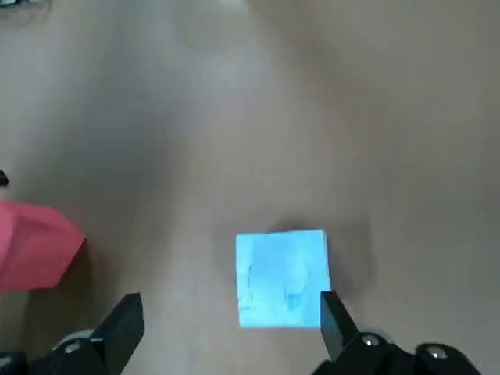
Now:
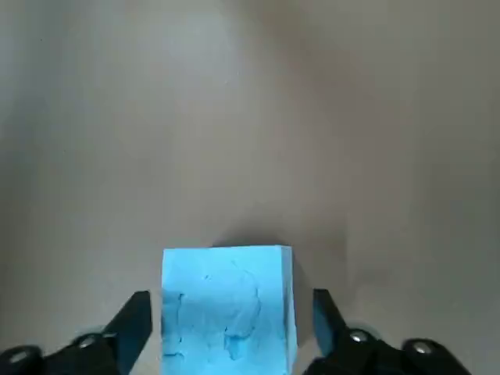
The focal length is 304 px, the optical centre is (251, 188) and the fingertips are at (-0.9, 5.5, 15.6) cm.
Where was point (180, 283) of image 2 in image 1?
[249, 257]
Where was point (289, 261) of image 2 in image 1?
[325, 241]
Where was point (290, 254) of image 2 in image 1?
[326, 235]
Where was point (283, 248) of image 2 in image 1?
[323, 229]
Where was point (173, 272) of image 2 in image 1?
[244, 250]
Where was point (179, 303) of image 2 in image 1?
[250, 271]
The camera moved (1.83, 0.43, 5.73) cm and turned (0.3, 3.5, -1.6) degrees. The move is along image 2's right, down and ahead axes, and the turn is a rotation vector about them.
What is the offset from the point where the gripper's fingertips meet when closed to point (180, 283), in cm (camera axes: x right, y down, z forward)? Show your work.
In image 1: (249, 257)
Lens distortion: small
Without the rotation = (249, 257) rotated by (-0.3, -3.5, 1.6) degrees = (228, 259)
Shift in x = 228 - 180 = 48 px
Pixels from centre = 228 - 251 = -23 px
Depth = (focal length * move right - pixels from centre * move ahead) / shift = (304 * 1.83 - (-23) * 5.73) / 48 = (556.32 - (-131.79)) / 48 = 688.11 / 48 = 14.3 cm
Right of the camera = (x - centre x) * depth / focal length = (180 - 251) * 14.3 / 304 = -3.3 cm
Down from the camera = (y - centre y) * depth / focal length = (283 - 188) * 14.3 / 304 = 4.5 cm
Offset = (right, down, depth) - fingertips = (-3.3, 4.5, 14.3) - (-0.9, 5.5, 15.6) = (-2.4, -1.0, -1.3) cm
Would closing now pinch that exact spot? maybe
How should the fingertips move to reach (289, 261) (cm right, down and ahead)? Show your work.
In image 1: (325, 241)
Lens distortion: small, but the shift is too small to rely on once the turn is undone
Depth ≈ 16.8 cm
Right of the camera = (x - centre x) * depth / focal length = (289 - 251) * 16.8 / 304 = 2.1 cm
Down from the camera = (y - centre y) * depth / focal length = (261 - 188) * 16.8 / 304 = 4.0 cm
Offset = (right, down, depth) - fingertips = (2.1, 4.0, 16.8) - (-0.9, 5.5, 15.6) = (3.0, -1.5, 1.2) cm
Would closing now pinch that exact spot? maybe
